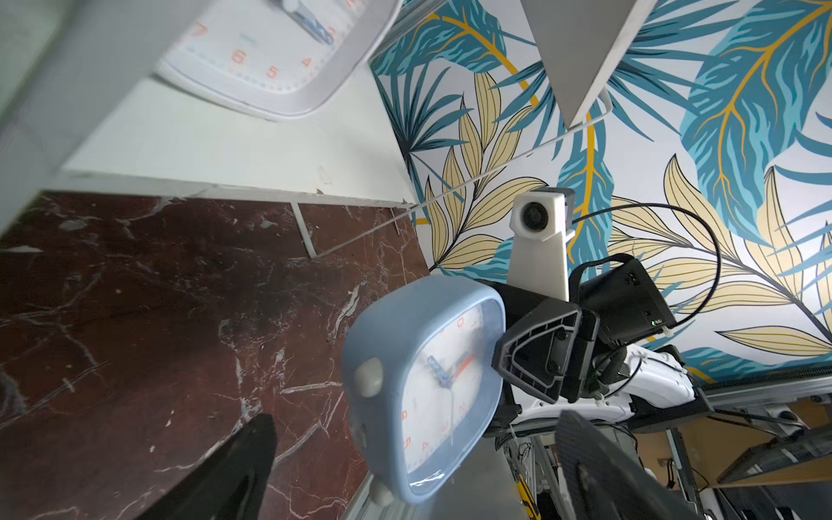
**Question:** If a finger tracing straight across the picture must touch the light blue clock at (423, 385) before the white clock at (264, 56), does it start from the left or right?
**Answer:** Right

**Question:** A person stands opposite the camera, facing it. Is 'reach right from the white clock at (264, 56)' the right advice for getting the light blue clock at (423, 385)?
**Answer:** No

